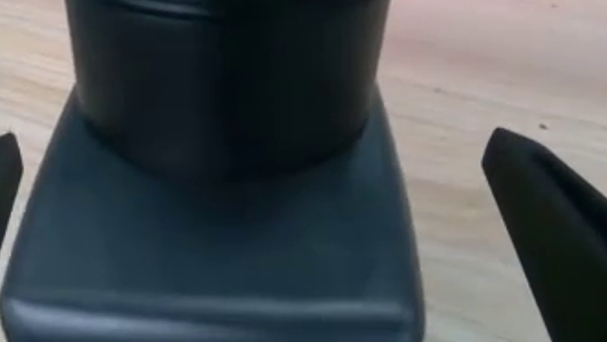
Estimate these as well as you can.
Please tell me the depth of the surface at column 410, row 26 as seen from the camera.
roughly 30.4cm

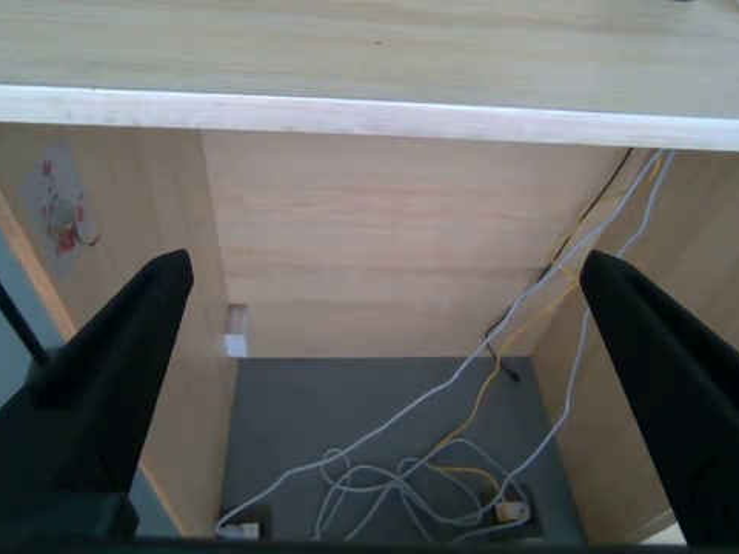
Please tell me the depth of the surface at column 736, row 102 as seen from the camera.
roughly 27.4cm

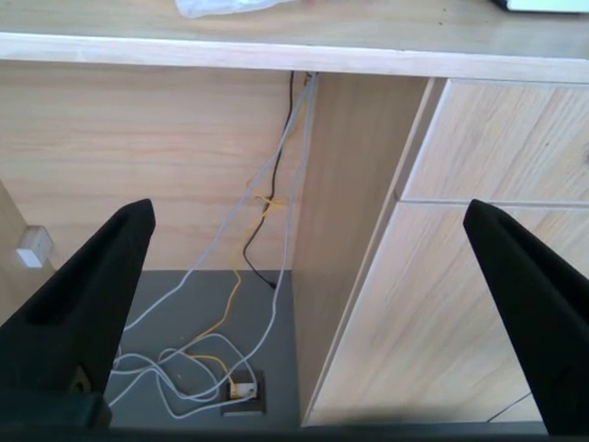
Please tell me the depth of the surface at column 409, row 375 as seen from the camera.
roughly 71.6cm

